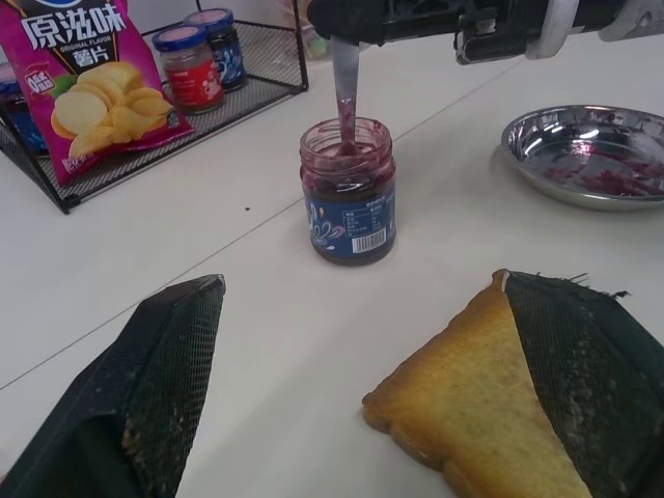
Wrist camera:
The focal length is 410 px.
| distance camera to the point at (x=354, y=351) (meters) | 0.217 |
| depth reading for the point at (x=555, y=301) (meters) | 0.080 |
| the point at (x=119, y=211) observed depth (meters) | 0.340 |
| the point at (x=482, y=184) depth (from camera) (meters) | 0.314 |
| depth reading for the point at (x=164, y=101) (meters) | 0.387 |
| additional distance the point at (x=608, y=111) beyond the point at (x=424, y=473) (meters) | 0.156 |
